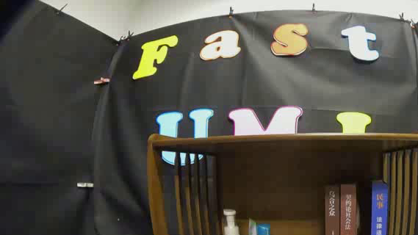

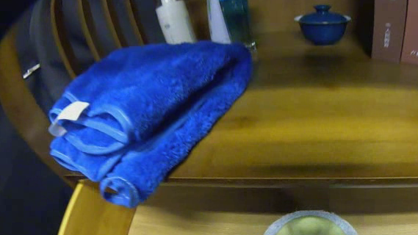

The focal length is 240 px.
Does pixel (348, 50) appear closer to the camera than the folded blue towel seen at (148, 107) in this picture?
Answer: no
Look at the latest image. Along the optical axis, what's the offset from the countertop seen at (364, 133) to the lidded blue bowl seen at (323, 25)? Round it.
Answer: It's 5 inches farther away.
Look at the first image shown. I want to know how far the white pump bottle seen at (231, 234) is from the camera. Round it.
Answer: The camera is 23 inches from the white pump bottle seen at (231, 234).
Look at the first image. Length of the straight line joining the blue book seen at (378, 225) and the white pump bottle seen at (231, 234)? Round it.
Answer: Around 15 inches.
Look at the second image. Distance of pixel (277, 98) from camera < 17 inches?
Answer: yes
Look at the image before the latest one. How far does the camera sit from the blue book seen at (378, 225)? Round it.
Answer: Approximately 15 inches.
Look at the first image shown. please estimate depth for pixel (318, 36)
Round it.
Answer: 48 inches or so.
